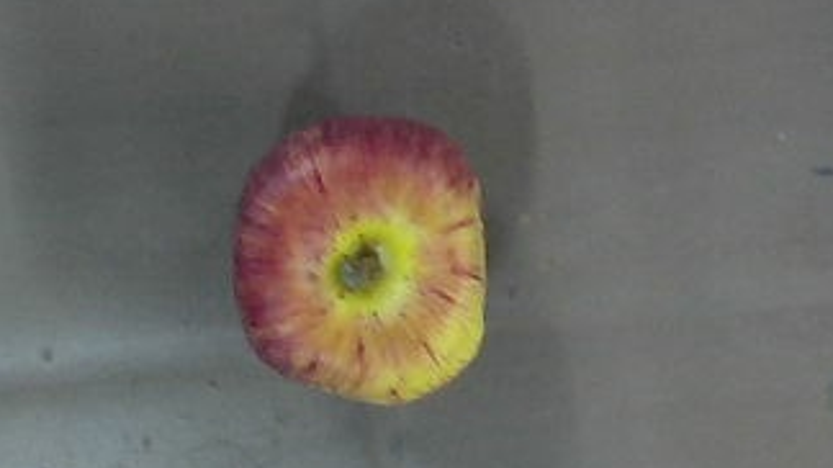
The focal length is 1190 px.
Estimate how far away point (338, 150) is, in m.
0.274
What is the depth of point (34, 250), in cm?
33.0
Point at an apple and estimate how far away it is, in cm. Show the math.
Pixel: (361, 212)
Endpoints: (359, 117), (359, 399)
Size in pixels = 399 - 117 = 282 px
True size ≈ 6.6 cm
Depth = focal length * true size / size in pixels = 1190 * 6.6 / 282 = 27.9 cm
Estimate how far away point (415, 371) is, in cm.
27.2
